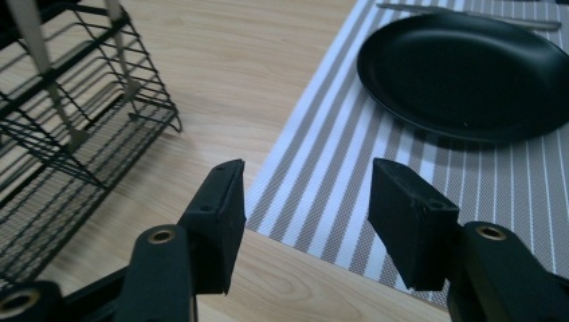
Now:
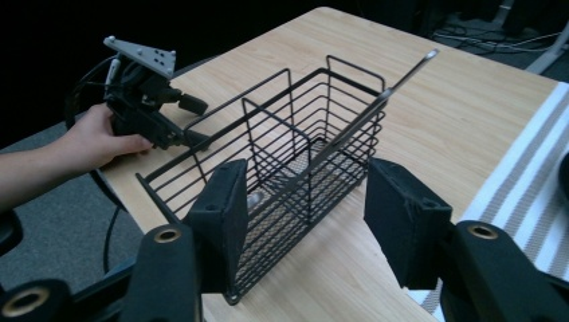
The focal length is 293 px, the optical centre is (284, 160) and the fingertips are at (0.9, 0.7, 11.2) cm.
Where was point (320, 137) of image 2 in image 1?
[121, 94]
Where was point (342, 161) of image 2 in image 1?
[141, 108]
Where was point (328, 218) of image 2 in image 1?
[137, 171]
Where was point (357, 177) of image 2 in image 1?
[164, 121]
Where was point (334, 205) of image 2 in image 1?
[143, 158]
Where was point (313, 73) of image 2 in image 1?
[55, 12]
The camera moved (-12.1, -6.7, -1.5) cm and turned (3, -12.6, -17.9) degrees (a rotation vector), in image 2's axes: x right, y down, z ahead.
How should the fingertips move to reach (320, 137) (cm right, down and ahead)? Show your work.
Same point in image 1: (121, 94)
Lens distortion: small
With the camera's turn undone = (121, 94) rotated by (-3, 12.6, 17.9) degrees = (220, 81)
Shift in x = 220 - 320 = -100 px
Pixels from centre = 220 - 284 = -64 px
Depth = (focal length * move right - pixels from centre * move ahead) / shift = (293 * (-12.1) - (-64) * (-1.5)) / (-100) = (-3545.3 - 96) / (-100) = -3641.3 / (-100) = 36.4 cm
Right of the camera = (x - centre x) * depth / focal length = (320 - 284) * 36.4 / 293 = 4.5 cm
Down from the camera = (y - centre y) * depth / focal length = (137 - 160) * 36.4 / 293 = -2.9 cm
From the fingertips = (right, down, depth) - fingertips = (4.5, -2.9, 36.4) - (0.9, 0.7, 11.2) = (3.6, -3.6, 25.2) cm
Would closing now pinch that exact spot? no
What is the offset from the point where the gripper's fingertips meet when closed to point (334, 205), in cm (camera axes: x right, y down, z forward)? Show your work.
Same point in image 1: (143, 158)
Lens distortion: small
With the camera's turn undone = (143, 158) rotated by (-3, 12.6, 17.9) degrees = (220, 142)
Shift in x = 220 - 334 = -114 px
Pixels from centre = 220 - 284 = -64 px
Depth = (focal length * move right - pixels from centre * move ahead) / shift = (293 * (-12.1) - (-64) * (-1.5)) / (-114) = (-3545.3 - 96) / (-114) = -3641.3 / (-114) = 31.9 cm
Right of the camera: about 5.6 cm
Down from the camera: about 5.0 cm
From the fingertips = (right, down, depth) - fingertips = (5.6, 5.0, 31.9) - (0.9, 0.7, 11.2) = (4.7, 4.3, 20.7) cm
Would closing now pinch that exact spot? no
